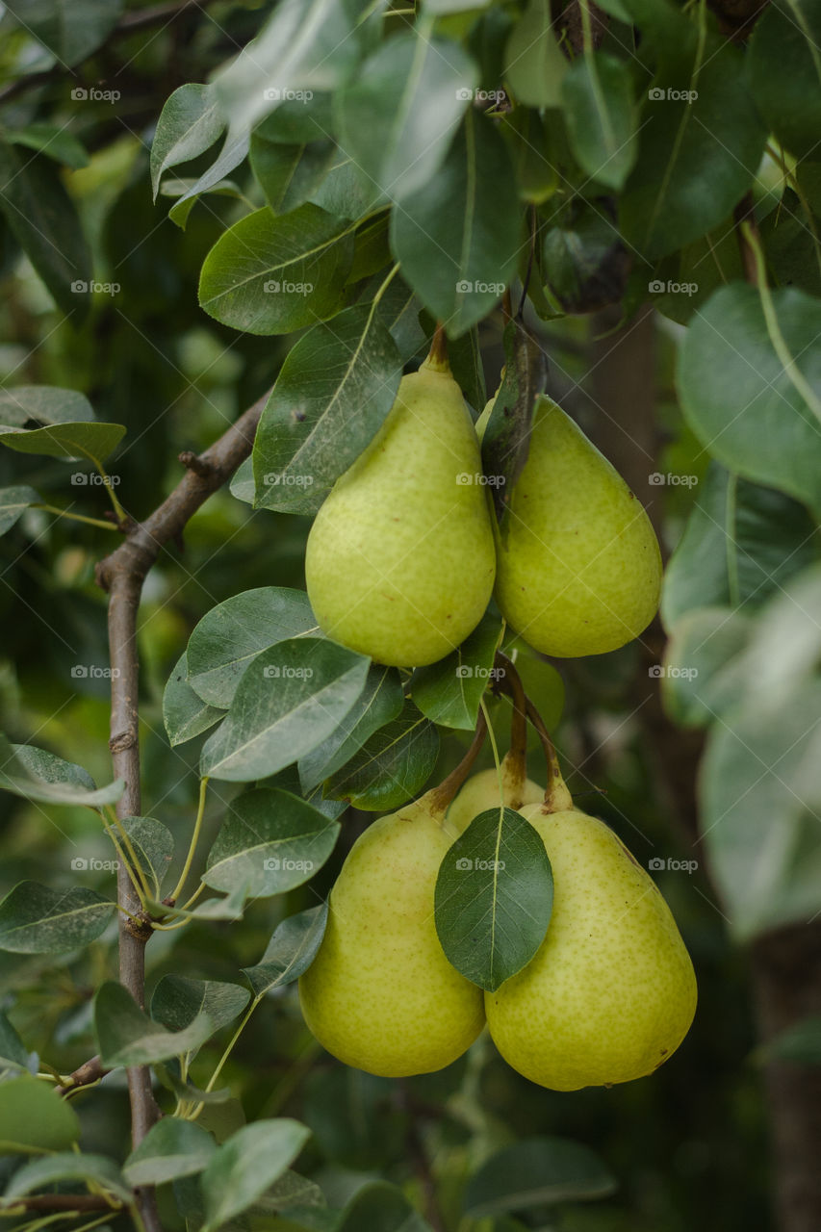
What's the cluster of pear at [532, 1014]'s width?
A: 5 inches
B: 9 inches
A: 5 inches
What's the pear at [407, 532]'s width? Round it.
2 inches
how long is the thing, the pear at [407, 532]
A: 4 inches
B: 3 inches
A: 4 inches
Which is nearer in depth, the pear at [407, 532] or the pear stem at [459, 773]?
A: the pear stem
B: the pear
B: the pear
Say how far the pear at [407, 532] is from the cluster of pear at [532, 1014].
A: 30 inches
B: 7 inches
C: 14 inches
B: 7 inches
